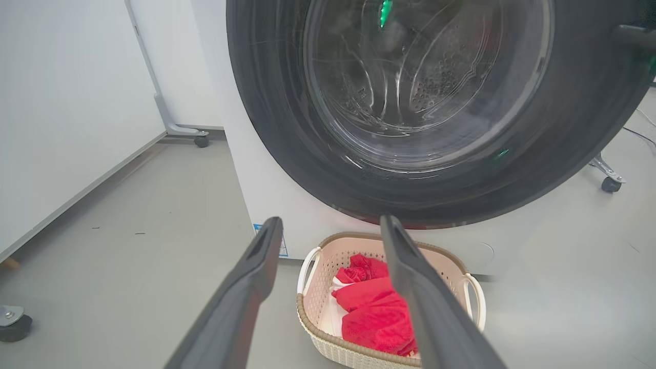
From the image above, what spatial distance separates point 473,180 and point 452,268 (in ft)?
0.52

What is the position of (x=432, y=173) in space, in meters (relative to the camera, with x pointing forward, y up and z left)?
(0.392, 0.038, -0.161)

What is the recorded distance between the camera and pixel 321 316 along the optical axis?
462mm

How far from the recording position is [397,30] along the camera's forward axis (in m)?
0.33

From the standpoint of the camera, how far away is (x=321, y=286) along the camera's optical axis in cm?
47.5

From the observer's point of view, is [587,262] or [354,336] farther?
[587,262]

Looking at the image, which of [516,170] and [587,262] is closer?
[516,170]

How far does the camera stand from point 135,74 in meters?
0.86

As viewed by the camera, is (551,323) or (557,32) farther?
(551,323)

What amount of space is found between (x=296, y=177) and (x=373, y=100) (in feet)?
0.58

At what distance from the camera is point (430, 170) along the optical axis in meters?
0.40

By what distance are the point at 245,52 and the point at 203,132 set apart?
2.703 feet

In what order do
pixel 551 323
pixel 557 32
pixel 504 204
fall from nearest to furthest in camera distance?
pixel 557 32, pixel 504 204, pixel 551 323

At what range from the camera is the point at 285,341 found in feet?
1.46

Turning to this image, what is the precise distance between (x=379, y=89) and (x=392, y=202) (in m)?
0.18

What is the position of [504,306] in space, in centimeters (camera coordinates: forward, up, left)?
(56.7, -25.3, -40.1)

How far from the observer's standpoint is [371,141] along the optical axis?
0.39 meters

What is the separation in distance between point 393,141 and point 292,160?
0.547ft

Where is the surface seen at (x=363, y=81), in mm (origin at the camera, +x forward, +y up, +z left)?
(373, 174, -49)

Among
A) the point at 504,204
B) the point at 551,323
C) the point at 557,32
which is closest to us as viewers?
the point at 557,32

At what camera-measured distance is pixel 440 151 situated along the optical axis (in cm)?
38.7

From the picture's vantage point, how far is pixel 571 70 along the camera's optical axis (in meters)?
0.28

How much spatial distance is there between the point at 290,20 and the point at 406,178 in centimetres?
27.4
